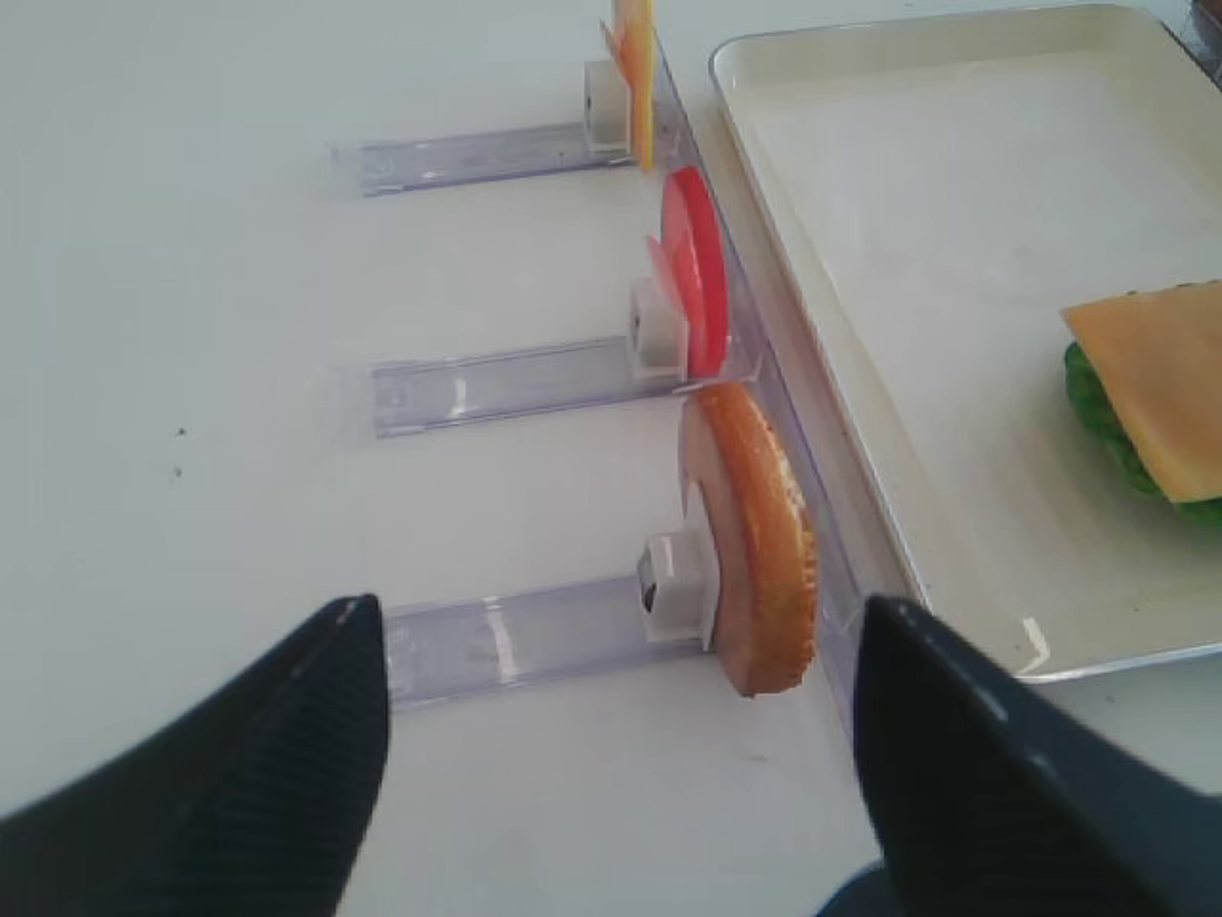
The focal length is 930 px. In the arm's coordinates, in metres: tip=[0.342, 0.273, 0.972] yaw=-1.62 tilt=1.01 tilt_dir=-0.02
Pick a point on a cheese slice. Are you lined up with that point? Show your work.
Cheese slice: pixel (1152, 344)
Going straight down, the gripper lands at: (643, 907)
Offset right in the picture ≈ 0.193 m
Offset up in the picture ≈ 0.179 m
Picture right, in the arm's axes = (cos(yaw), sin(yaw)) = (cos(-1.62), sin(-1.62)) = (-0.049, -0.999)
Picture up, in the arm's axes = (-sin(yaw), cos(yaw)) = (0.999, -0.049)
Move = offset right × picture right + offset up × picture up = 0.193 × (-0.049, -0.999) + 0.179 × (0.999, -0.049) = (0.169, -0.202) m
Target = tip + move = (0.342, 0.273) + (0.169, -0.202) = (0.511, 0.071) m
Distance to move = √(0.169² + (-0.202)²) = 0.263 m
Lined up (within 0.02 m)? 0.263 ≥ 0.02, so no
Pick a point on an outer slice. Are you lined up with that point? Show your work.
Outer slice: pixel (732, 457)
Going straight down, the gripper lands at: (643, 907)
Offset right in the picture ≈ 0.029 m
Offset up in the picture ≈ 0.098 m
Picture right, in the arm's axes = (cos(yaw), sin(yaw)) = (cos(-1.62), sin(-1.62)) = (-0.049, -0.999)
Picture up, in the arm's axes = (-sin(yaw), cos(yaw)) = (0.999, -0.049)
Move = offset right × picture right + offset up × picture up = 0.029 × (-0.049, -0.999) + 0.098 × (0.999, -0.049) = (0.096, -0.034) m
Target = tip + move = (0.342, 0.273) + (0.096, -0.034) = (0.438, 0.239) m
Distance to move = √(0.096² + (-0.034)²) = 0.102 m
Lined up (within 0.02 m)? 0.102 ≥ 0.02, so no
